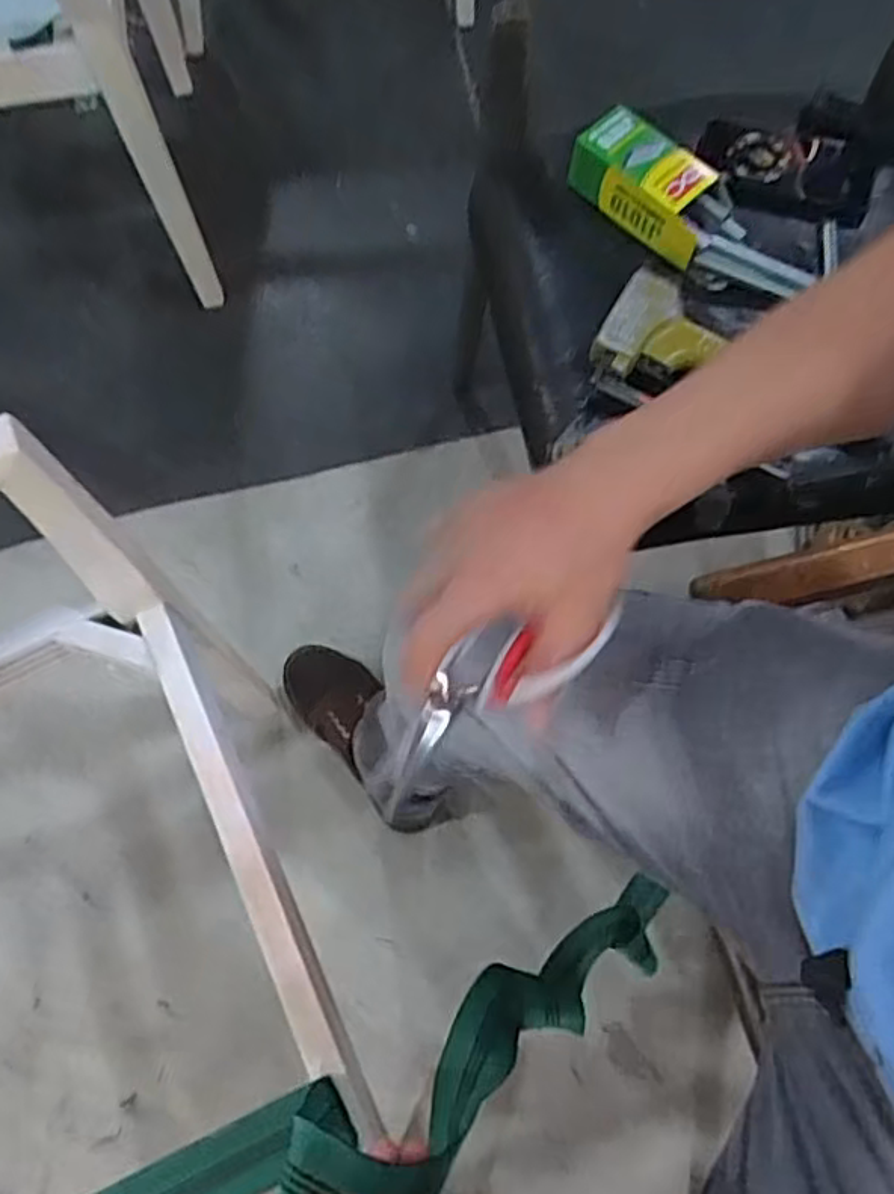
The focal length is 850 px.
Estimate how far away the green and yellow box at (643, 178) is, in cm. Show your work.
Endpoints: (572, 146), (700, 241)
Actual size ≈ 14.1 cm
Size in pixels = √((700 - 572)² + (241 - 146)²) = 159 px
Depth = focal length × actual size / size in pixels = 850 × 14.1 / 159 = 75.4 cm
